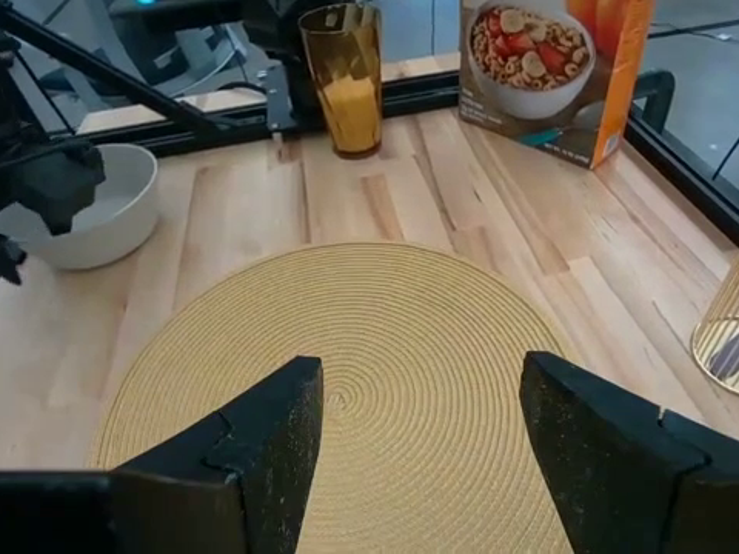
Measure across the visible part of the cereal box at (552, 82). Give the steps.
Actual size ≈ 19.9 cm
Opposite edges: (461, 80), (634, 84)
Size in the image = sqrt((634 - 461)^2 + (84 - 80)^2) = 173 px
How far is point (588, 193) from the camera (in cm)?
53.7
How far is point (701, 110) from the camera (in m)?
2.38
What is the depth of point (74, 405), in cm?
40.5
